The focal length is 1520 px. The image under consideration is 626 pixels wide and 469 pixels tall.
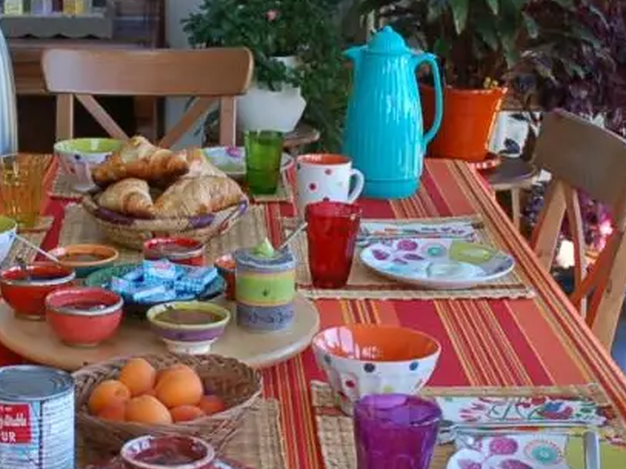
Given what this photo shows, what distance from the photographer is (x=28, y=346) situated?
1.47 metres

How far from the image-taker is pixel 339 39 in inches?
150

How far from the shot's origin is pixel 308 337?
60.2 inches

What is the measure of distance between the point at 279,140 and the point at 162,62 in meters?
0.70

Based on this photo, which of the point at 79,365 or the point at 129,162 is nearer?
the point at 79,365

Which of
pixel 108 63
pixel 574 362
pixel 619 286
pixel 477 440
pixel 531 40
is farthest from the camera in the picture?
pixel 531 40

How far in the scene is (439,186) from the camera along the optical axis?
2356 millimetres

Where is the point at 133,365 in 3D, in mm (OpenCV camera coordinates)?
(-152, 111, 1278)

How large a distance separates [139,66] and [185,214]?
1041 millimetres

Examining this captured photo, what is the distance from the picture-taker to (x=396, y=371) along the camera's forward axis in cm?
135

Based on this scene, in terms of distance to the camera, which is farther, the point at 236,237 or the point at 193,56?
the point at 193,56

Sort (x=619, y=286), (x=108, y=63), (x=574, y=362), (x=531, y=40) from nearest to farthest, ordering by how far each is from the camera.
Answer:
(x=574, y=362)
(x=619, y=286)
(x=108, y=63)
(x=531, y=40)

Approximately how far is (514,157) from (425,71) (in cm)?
42

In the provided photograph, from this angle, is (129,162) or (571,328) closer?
(571,328)

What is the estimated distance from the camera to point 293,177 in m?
2.28

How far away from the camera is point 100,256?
1.78 metres

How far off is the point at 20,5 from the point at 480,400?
2.72 m

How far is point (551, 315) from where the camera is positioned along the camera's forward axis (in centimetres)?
172

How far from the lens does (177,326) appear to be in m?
1.46

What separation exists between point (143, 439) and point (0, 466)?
0.11 metres

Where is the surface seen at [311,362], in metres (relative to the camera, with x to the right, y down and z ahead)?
(0.00, 0.13, 1.52)

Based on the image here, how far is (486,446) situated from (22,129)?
2987 mm

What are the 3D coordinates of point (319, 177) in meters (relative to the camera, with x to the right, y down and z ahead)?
(0.01, -0.08, 2.07)
